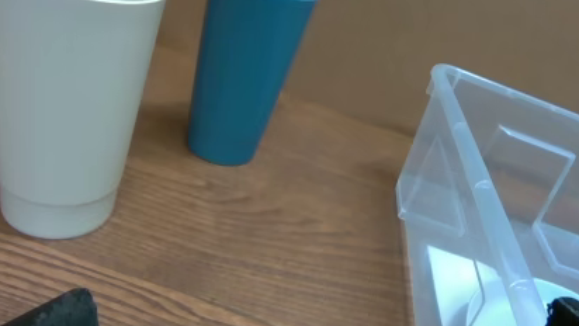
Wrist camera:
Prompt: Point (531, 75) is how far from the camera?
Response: around 54.9 centimetres

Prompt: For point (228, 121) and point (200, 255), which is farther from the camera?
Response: point (228, 121)

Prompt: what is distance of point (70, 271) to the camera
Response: around 28.7 centimetres

